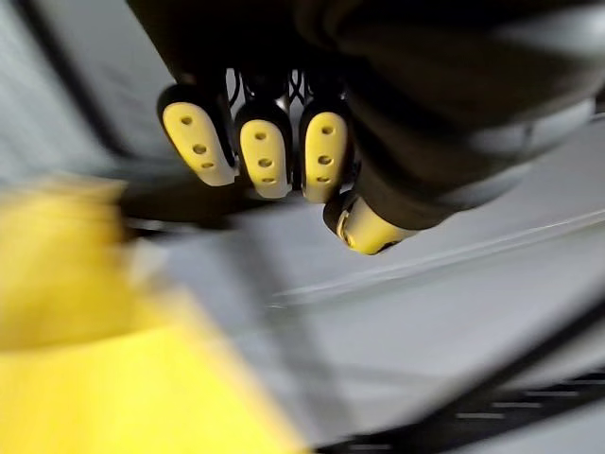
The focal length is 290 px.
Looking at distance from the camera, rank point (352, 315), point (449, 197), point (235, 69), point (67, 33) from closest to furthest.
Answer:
point (449, 197) < point (235, 69) < point (67, 33) < point (352, 315)

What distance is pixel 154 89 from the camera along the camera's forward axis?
14.7 cm

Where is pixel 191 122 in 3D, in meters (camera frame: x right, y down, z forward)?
(-0.038, -0.035, 0.089)

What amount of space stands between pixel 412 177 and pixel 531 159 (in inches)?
1.03

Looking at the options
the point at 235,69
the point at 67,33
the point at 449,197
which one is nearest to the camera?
the point at 449,197

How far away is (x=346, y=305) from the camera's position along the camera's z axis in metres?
0.222

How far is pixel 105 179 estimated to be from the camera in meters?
0.164

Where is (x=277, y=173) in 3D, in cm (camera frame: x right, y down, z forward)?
(-1.2, -2.2, 10.1)

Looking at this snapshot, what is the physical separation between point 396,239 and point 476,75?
0.064m

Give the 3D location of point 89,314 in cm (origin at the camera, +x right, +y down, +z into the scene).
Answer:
(-9.0, 3.2, 11.4)

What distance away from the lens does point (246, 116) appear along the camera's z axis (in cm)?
9.0

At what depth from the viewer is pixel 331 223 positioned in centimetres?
11.8

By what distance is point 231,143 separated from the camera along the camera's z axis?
10.2 cm

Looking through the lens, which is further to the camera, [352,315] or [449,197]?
[352,315]

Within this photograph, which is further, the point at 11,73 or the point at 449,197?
the point at 11,73

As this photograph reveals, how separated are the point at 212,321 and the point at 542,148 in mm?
204

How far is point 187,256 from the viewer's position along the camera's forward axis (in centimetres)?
17.8

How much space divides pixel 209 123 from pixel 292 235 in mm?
104

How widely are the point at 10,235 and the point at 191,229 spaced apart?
0.076 metres

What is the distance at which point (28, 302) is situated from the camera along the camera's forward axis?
0.357 ft

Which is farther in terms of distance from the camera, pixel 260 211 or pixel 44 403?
pixel 260 211

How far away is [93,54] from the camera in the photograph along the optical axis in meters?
0.140

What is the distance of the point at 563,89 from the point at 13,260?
0.187 m
